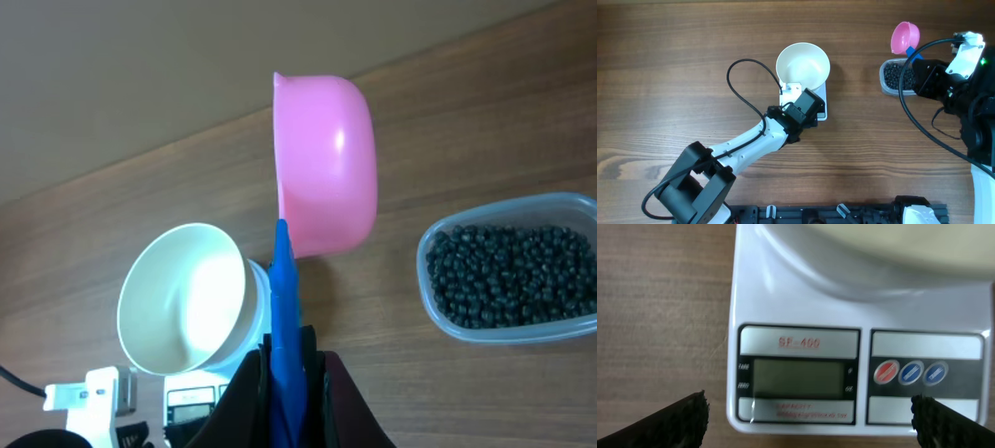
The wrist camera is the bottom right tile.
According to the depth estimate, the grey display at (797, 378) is 123mm from the camera.
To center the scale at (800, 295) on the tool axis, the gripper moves 7mm to the left and 35mm up.
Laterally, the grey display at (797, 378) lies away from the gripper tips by 9mm to the left.
